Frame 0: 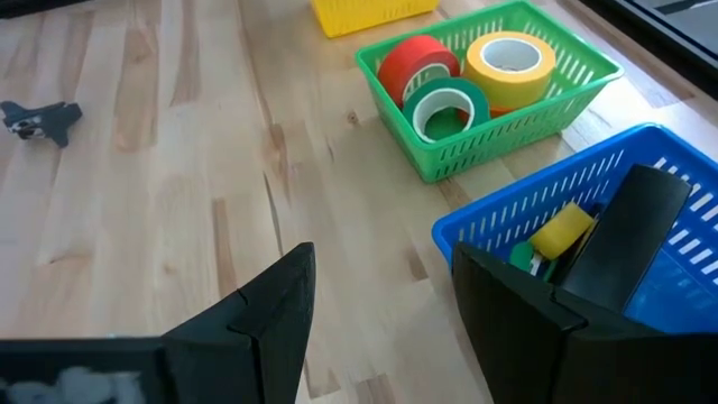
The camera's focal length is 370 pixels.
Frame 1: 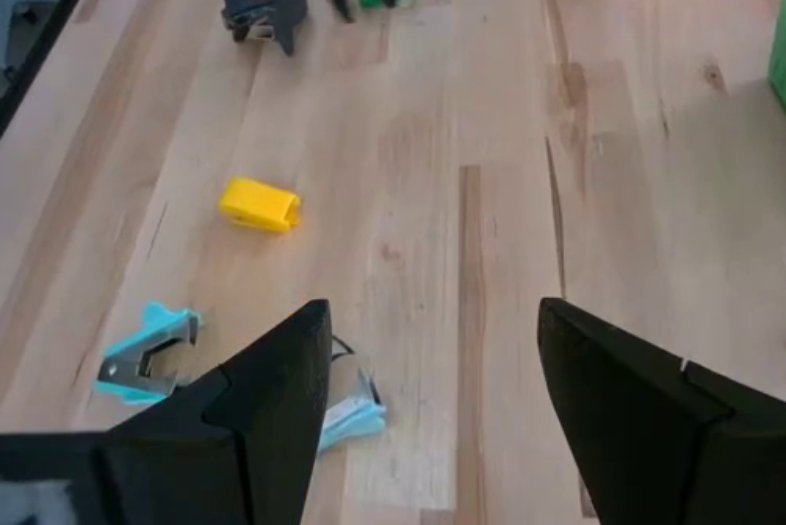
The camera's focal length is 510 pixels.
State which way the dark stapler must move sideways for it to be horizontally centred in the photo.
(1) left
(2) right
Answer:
2
